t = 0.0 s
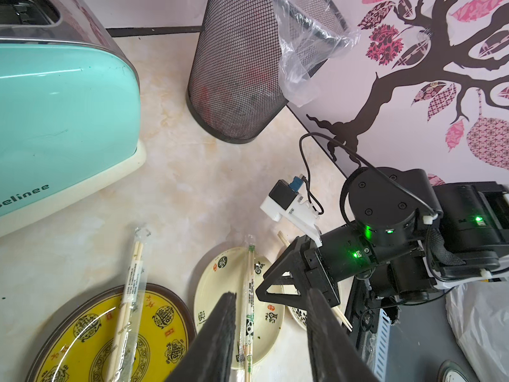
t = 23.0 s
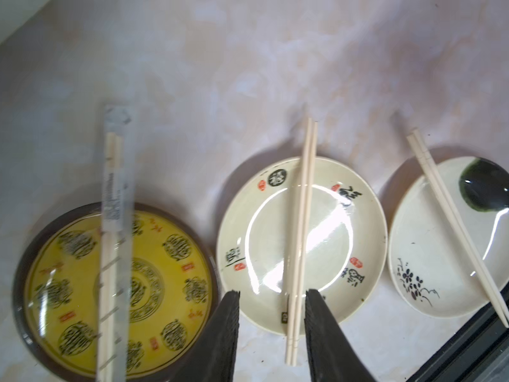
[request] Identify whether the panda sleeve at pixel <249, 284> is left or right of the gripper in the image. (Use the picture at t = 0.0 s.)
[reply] To line up with the panda sleeve at pixel <249, 284>, the gripper must shift left.
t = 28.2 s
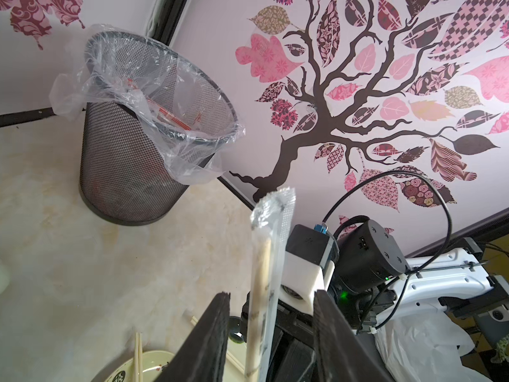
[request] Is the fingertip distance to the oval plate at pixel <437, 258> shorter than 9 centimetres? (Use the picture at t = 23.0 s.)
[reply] no
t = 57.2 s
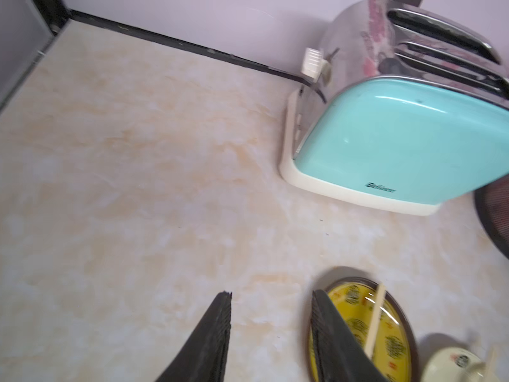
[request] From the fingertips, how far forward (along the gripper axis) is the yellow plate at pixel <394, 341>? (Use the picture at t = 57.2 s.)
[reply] The gripper's remaining advance to be level with the yellow plate at pixel <394, 341> is 9.7 centimetres.
